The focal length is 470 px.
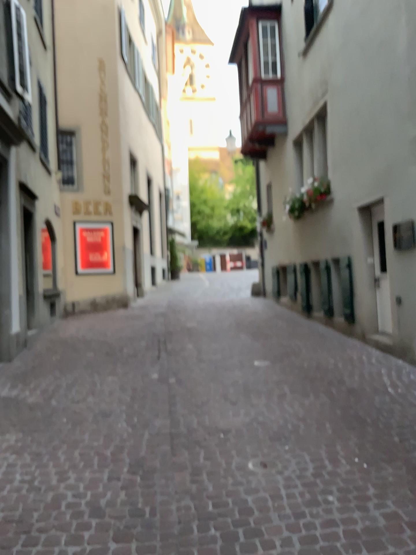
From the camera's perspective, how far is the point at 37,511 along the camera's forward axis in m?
2.58

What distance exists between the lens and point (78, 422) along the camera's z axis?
12.8 feet

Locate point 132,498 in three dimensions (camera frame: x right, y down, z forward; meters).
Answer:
(-0.45, 1.30, 2.73)

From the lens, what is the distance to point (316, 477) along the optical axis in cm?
286

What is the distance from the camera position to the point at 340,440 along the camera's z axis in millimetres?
3377

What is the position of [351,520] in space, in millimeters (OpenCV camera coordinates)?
(731, 1256, 2404)

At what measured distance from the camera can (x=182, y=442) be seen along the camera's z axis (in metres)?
3.50

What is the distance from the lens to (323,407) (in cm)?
404

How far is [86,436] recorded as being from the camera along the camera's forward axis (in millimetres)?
3635

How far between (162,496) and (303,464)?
94cm

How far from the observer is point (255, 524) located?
7.97 ft

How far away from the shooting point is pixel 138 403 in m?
4.37

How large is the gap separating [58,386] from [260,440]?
7.72 ft

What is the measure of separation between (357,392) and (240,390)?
1107 millimetres

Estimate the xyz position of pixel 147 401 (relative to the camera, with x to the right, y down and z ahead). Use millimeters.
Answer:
(-583, 1185, 4430)
